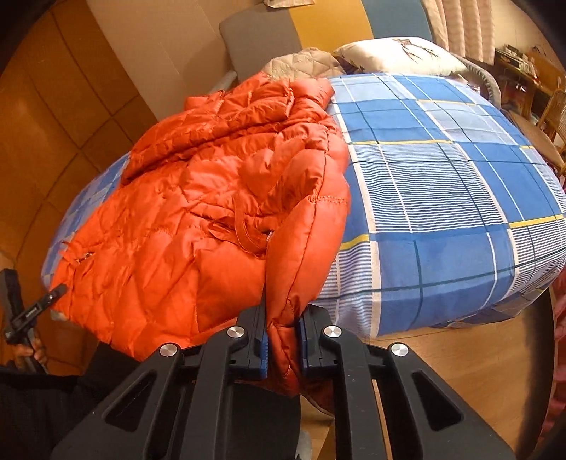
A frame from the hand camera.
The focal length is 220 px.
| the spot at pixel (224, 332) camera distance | 76 millimeters |
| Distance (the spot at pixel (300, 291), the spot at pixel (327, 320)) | 18 millimeters |
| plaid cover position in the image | (442, 198) |
